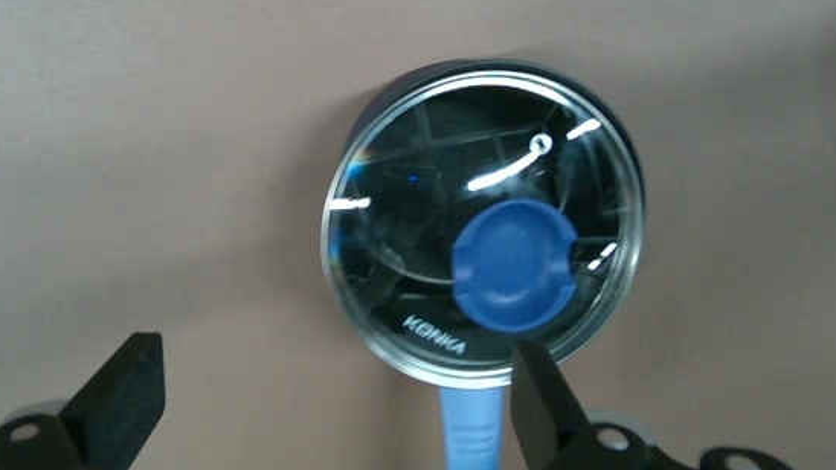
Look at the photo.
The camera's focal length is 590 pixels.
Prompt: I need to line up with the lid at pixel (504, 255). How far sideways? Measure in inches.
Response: 2.7 in right.

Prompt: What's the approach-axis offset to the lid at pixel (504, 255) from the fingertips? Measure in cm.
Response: ~10.3 cm.

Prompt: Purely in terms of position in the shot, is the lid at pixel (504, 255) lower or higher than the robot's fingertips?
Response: Higher.

